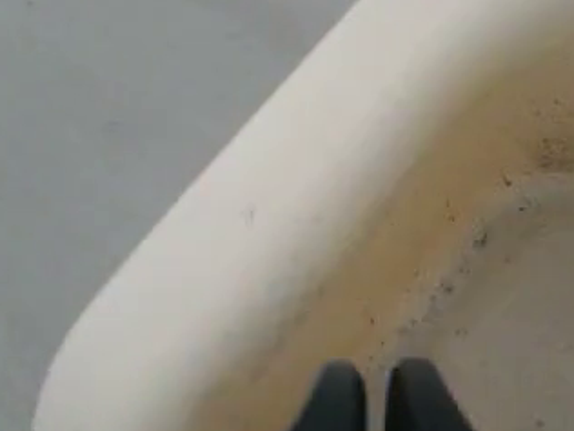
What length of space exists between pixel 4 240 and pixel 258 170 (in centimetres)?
23.5

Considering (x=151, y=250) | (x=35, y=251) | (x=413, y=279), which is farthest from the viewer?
(x=35, y=251)

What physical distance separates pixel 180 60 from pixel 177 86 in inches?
0.76

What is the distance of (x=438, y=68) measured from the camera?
0.323 m

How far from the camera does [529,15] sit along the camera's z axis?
31.9 centimetres

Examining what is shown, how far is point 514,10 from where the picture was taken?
31.7 cm

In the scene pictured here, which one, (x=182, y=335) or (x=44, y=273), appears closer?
(x=182, y=335)

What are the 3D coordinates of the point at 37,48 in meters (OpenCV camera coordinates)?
(-0.148, -0.100, 0.552)

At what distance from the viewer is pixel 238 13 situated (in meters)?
0.516

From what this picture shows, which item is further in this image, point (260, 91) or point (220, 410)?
point (260, 91)

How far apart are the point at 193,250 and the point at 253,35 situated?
25.3 centimetres

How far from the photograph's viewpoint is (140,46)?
52.6 cm

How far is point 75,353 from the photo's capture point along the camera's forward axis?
9.94 inches

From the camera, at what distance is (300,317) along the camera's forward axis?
335 millimetres

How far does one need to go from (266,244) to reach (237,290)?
1.8 cm

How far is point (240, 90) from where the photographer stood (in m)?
0.483

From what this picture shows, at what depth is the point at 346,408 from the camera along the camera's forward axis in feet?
0.330

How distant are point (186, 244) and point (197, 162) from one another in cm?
19.4

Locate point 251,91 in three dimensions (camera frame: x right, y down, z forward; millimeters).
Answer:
(-19, -66, 479)

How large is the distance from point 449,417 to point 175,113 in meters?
0.404

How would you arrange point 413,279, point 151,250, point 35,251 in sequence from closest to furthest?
point 151,250 < point 413,279 < point 35,251

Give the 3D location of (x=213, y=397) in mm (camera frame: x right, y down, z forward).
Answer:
(-24, 61, 310)
